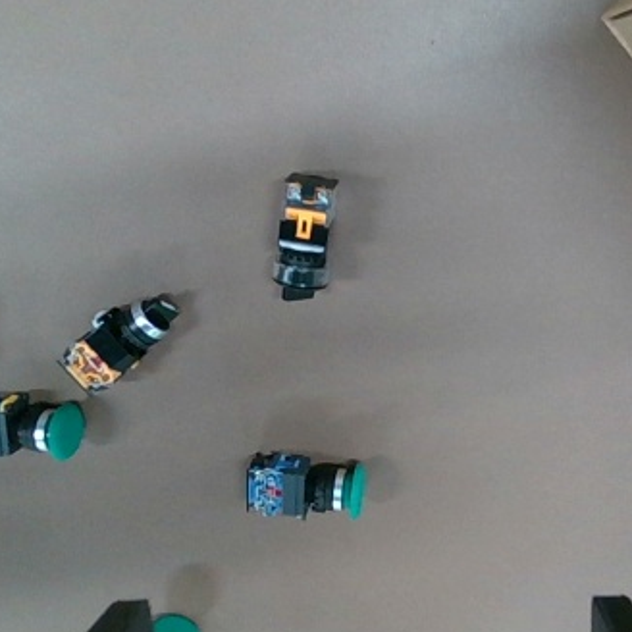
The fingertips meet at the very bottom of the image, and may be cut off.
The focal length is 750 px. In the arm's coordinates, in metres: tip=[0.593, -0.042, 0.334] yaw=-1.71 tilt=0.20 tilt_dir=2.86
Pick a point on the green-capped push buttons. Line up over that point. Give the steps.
Green-capped push buttons: at (303, 484)
Where the gripper would land: (414, 271)
Error right in the image ≈ -0.075 m
Error up in the image ≈ -0.140 m
Image right, in the arm's axes = (cos(yaw), sin(yaw)) = (cos(-1.71), sin(-1.71)) = (-0.139, -0.990)
Image up, in the arm's axes = (-sin(yaw), cos(yaw)) = (0.990, -0.139)
Move = error right * image right + error up * image up = -0.075 * (-0.139, -0.990) + (-0.140) * (0.990, -0.139) = (-0.128, 0.094) m
Goal = tip + move = (0.593, -0.042) + (-0.128, 0.094) = (0.465, 0.052) m
Distance to move = sqrt((-0.128)^2 + 0.094^2) = 0.159 m
Lined up to begin with (within 0.02 m)? 0.159 >= 0.02, so no
